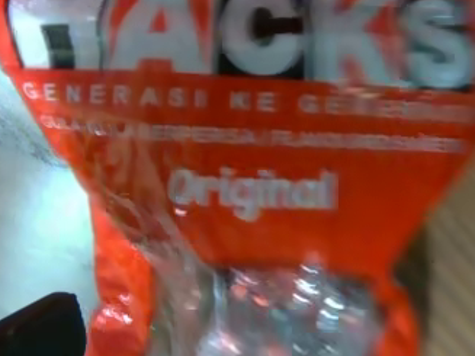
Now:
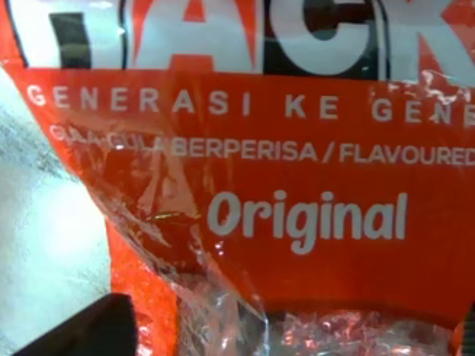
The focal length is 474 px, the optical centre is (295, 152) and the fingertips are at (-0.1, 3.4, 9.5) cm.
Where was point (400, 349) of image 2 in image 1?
[335, 302]
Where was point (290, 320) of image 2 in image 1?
[238, 275]
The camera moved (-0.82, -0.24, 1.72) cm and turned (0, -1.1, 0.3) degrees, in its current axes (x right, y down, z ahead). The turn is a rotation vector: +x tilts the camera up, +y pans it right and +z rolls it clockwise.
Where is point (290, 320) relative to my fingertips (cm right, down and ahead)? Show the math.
Same point in image 1: (238, 275)
Lens distortion: small
With the camera's turn undone = (238, 275) rotated by (0, 1.1, -0.3) degrees = (248, 275)
Disparity in y = 275 - 320 = -45 px
Pixels from centre = 275 - 152 = 123 px
Depth = (focal length * move down - pixels from centre * move ahead) / disparity = (474 * (-0.24) - 123 * 1.72) / (-45) = (-113.76 - 211.56) / (-45) = -325.32 / (-45) = 7.2 cm
Right of the camera = (x - centre x) * depth / focal length = (290 - 295) * 7.2 / 474 = -0.1 cm
Down from the camera = (y - centre y) * depth / focal length = (320 - 152) * 7.2 / 474 = 2.6 cm
From the fingertips = (right, down, depth) - fingertips = (-0.1, 2.6, 7.2) - (-0.1, 3.4, 9.5) = (0.0, -0.8, -2.3) cm
Between the fingers? maybe
